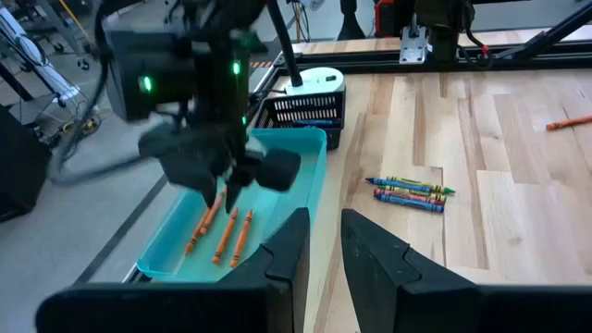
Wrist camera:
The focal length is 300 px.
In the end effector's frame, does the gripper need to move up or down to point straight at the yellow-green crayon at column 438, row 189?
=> down
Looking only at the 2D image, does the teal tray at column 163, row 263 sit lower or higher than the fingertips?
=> lower
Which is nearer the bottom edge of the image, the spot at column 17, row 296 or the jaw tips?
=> the spot at column 17, row 296
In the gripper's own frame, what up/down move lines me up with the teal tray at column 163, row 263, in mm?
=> 191 millimeters down
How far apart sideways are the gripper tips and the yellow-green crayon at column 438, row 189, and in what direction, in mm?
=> 180 millimeters right
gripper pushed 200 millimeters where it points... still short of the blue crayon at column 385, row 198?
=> yes
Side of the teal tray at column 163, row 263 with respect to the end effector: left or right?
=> left
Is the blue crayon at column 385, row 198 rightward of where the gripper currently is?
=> yes
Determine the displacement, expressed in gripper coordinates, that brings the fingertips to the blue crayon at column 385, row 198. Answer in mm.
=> 108 millimeters right, 123 millimeters down, 279 millimeters forward
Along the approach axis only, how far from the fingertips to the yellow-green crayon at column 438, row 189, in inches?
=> 10.9 inches
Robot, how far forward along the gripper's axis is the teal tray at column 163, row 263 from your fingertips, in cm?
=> 22.5 centimeters
